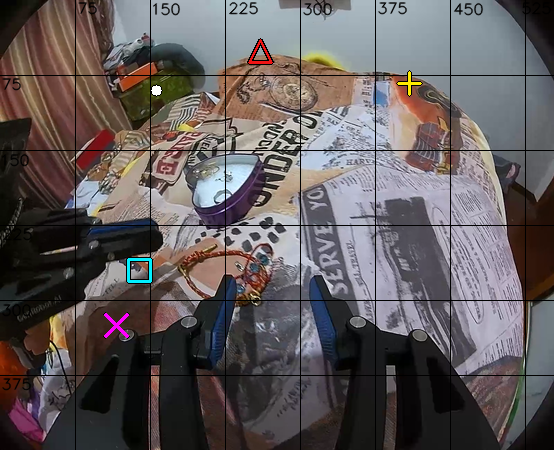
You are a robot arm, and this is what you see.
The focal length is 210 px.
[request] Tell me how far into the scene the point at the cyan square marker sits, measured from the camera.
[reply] 20.9 cm
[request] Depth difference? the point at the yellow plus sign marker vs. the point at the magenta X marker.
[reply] 30.6 cm
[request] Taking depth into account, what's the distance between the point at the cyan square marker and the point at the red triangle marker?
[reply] 148.1 cm
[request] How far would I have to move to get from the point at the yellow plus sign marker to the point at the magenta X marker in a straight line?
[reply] 82.4 cm
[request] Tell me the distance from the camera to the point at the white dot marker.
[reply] 112.0 cm
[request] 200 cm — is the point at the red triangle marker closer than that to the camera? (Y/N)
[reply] Y
